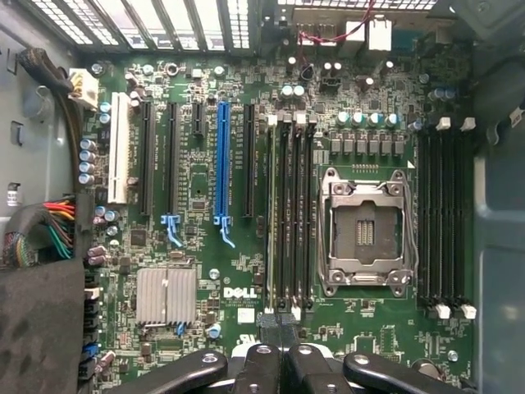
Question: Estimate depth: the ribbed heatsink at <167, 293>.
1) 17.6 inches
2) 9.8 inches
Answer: 2)

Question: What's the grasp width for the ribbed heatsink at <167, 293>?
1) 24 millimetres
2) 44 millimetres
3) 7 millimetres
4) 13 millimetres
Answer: 2)

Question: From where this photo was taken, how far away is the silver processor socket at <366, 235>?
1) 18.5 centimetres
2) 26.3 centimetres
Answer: 2)

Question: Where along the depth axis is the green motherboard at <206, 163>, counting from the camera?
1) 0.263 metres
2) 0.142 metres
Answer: 1)

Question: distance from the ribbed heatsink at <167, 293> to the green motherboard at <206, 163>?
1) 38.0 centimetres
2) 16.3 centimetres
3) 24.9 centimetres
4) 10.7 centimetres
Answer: 4)

